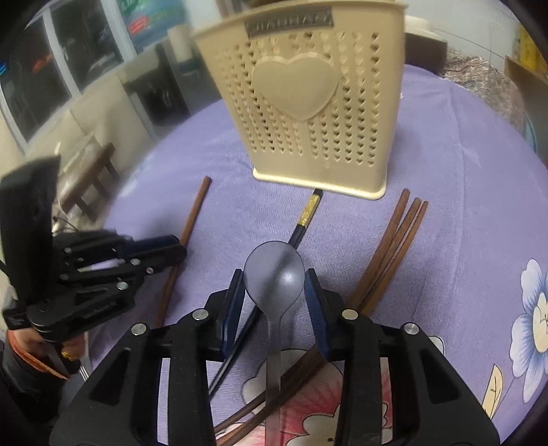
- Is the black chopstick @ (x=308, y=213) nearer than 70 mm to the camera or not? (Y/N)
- N
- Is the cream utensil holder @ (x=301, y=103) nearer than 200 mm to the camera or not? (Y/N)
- Y
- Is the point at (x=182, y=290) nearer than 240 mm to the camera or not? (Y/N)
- Y
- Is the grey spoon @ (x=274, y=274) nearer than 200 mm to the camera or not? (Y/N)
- Y
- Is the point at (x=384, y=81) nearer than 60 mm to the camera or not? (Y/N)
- N
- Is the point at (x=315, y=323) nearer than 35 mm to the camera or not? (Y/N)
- N
